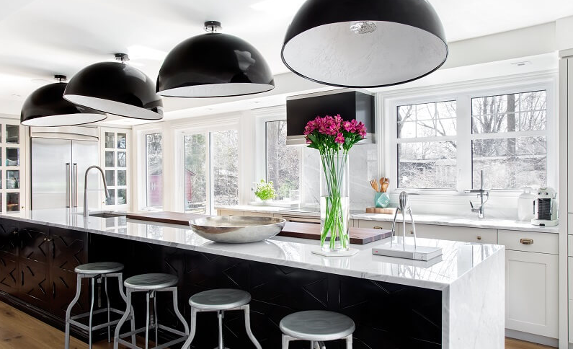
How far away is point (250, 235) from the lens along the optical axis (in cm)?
229

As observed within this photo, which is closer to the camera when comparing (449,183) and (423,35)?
(423,35)

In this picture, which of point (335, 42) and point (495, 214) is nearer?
point (335, 42)

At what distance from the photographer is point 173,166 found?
22.1 feet

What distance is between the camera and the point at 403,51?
1.76 metres

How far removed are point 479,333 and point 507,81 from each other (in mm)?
2806

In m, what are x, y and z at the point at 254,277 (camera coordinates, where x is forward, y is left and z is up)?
(2.53, 0.19, -0.61)

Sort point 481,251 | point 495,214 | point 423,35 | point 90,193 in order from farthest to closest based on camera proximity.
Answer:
point 90,193
point 495,214
point 481,251
point 423,35

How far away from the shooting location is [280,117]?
5.51 metres

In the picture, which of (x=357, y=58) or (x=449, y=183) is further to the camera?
(x=449, y=183)

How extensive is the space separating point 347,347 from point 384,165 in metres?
3.15

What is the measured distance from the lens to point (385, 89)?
177 inches

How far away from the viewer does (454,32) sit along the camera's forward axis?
3.34 meters

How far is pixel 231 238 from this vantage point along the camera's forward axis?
2.27 metres

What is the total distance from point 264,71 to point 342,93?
1.82 metres

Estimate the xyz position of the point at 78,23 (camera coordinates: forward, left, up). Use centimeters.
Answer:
(304, 148, 107)

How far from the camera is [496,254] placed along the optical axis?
2084 millimetres

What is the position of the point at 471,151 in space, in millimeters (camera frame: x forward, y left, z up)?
(4180, -1782, 219)

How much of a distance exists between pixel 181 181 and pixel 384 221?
12.6ft

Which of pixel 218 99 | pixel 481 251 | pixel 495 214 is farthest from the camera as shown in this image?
pixel 218 99

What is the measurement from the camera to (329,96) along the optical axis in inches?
174

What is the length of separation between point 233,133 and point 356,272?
4.59m

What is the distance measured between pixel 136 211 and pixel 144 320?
4309mm
